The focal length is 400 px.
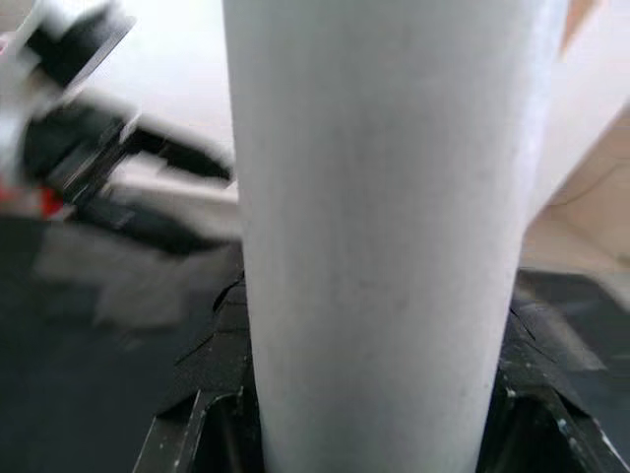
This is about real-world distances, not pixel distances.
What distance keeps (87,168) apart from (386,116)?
0.712ft

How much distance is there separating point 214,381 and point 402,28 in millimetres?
52

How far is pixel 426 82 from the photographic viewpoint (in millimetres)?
42

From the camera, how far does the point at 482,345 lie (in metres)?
0.05

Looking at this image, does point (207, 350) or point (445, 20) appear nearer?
point (445, 20)

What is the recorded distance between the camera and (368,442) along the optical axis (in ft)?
0.17

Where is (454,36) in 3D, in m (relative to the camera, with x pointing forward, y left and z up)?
(0.041, -0.014, 0.020)

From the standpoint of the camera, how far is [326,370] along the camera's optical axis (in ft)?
0.17

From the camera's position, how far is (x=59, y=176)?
20.9 cm

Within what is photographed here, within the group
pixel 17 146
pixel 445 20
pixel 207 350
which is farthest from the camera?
pixel 17 146

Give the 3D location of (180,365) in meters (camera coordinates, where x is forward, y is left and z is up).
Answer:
(0.064, 0.021, -0.022)

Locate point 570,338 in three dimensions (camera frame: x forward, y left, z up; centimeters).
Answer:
(46.6, -30.3, -12.8)

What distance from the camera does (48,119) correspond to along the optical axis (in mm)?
210

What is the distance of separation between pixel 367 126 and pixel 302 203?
0.01 meters

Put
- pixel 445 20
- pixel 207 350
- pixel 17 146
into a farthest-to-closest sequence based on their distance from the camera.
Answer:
pixel 17 146 → pixel 207 350 → pixel 445 20

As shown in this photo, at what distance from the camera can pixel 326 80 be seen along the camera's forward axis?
0.04 metres

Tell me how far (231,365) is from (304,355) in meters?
0.02

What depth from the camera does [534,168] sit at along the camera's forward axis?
0.171ft

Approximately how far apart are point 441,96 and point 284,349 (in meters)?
0.04

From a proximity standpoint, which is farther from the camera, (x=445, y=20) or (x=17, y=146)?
(x=17, y=146)

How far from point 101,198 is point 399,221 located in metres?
0.21

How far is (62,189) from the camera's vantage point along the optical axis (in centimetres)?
21.0

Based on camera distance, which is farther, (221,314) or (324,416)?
(221,314)
